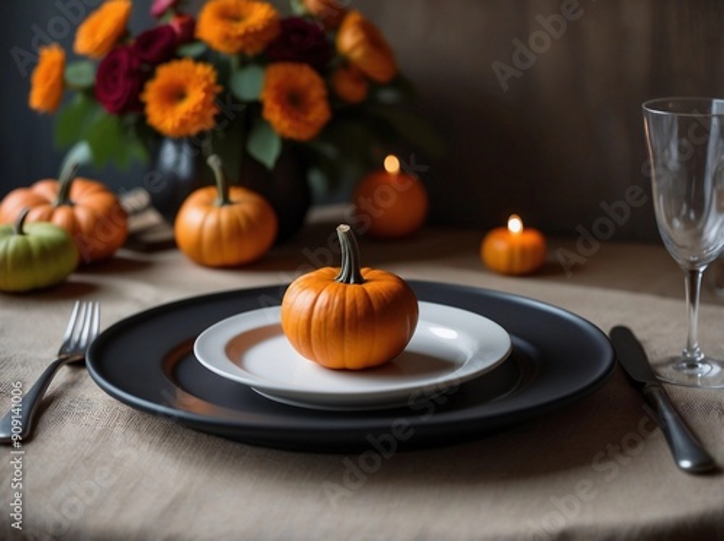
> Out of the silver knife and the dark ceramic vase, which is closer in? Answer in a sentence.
Of the silver knife and the dark ceramic vase, nearest the camera position is the silver knife.
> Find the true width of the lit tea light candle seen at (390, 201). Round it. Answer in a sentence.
Edge to edge, the lit tea light candle seen at (390, 201) spans 7 centimetres.
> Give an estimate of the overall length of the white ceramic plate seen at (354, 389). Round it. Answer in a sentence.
The longest measurement of the white ceramic plate seen at (354, 389) is around 19 centimetres.
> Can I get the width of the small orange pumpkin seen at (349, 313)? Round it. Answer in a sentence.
In reality, the small orange pumpkin seen at (349, 313) is 8 centimetres wide.
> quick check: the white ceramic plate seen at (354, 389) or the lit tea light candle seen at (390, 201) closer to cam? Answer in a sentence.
Looking at the white ceramic plate seen at (354, 389) and the lit tea light candle seen at (390, 201), what sits nearer the lens is the white ceramic plate.
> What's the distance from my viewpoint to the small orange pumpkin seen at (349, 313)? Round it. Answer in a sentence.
From the viewpoint of this photo, the small orange pumpkin seen at (349, 313) is 92 centimetres away.
